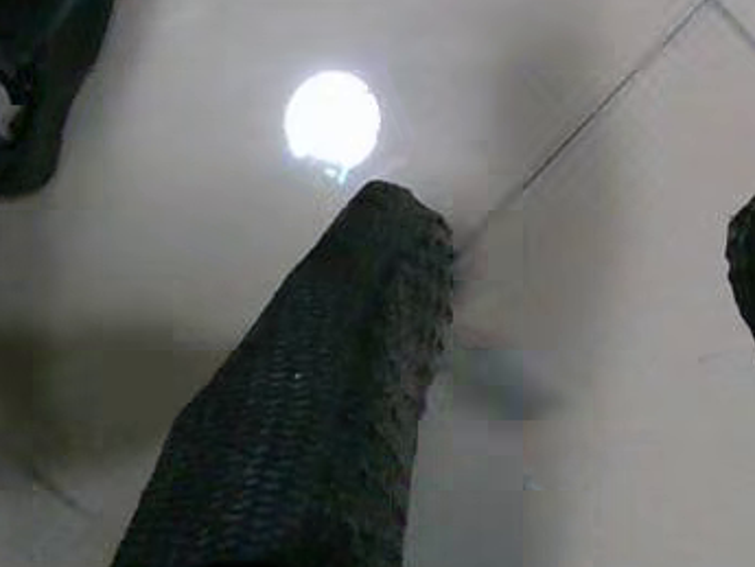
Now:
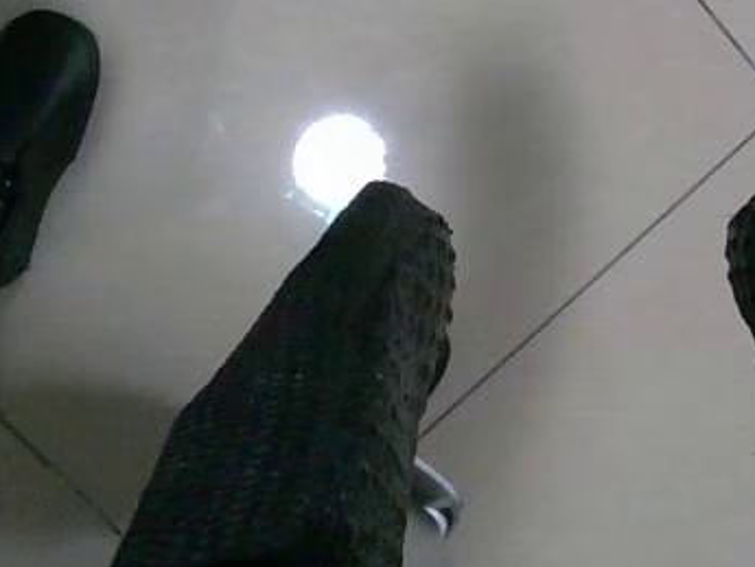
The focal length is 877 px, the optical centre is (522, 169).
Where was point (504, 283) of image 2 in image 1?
hidden
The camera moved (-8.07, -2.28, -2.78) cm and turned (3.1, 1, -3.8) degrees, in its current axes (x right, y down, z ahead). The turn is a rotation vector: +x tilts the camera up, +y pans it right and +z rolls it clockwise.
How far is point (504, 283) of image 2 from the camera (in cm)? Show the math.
Match in image 1: hidden, so can't triangulate
Depth ≈ 65.6 cm
